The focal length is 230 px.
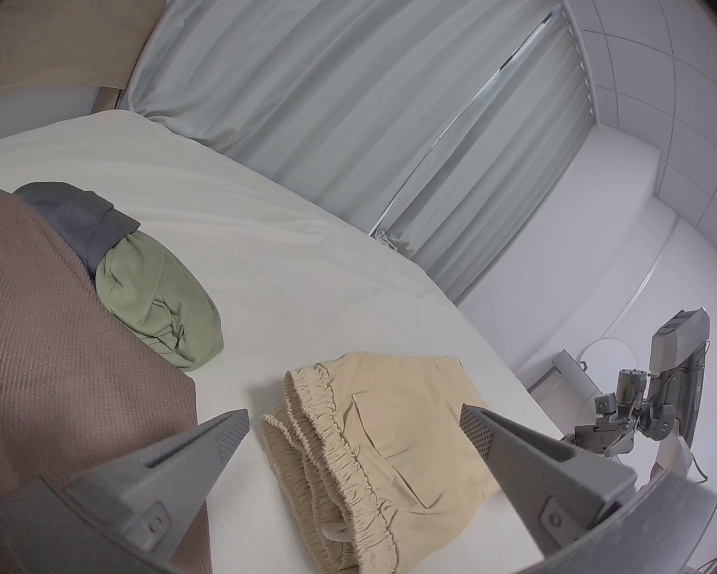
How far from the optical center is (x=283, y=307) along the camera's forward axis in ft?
0.973

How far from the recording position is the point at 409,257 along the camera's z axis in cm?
167.5

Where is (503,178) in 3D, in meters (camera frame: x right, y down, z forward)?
(1.107, -0.827, 1.475)

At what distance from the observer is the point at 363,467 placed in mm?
132

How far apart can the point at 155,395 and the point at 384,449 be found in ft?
0.625

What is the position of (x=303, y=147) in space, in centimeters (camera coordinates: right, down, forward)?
(-25.2, -65.5, 95.4)

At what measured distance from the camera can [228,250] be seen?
30.8 centimetres

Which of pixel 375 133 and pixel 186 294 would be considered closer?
pixel 186 294

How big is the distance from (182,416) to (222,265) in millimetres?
212

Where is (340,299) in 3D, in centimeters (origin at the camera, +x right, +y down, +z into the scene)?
(-3.4, 2.3, 41.9)

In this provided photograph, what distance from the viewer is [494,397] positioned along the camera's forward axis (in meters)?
0.518

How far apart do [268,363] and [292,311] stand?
0.103 meters

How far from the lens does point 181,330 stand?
0.146 metres

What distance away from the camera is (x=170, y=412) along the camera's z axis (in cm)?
10.4

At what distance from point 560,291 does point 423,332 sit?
1.979m

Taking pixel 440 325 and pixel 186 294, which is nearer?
pixel 186 294

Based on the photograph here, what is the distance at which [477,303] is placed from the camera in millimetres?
2090

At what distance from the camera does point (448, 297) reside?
2.074m

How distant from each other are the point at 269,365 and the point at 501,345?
2286 mm

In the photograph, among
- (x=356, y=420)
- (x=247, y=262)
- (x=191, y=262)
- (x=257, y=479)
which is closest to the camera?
(x=257, y=479)

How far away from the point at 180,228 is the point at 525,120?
2.024 metres

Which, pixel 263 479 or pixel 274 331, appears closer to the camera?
pixel 263 479

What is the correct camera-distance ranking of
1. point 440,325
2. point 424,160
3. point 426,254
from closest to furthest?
1. point 440,325
2. point 424,160
3. point 426,254
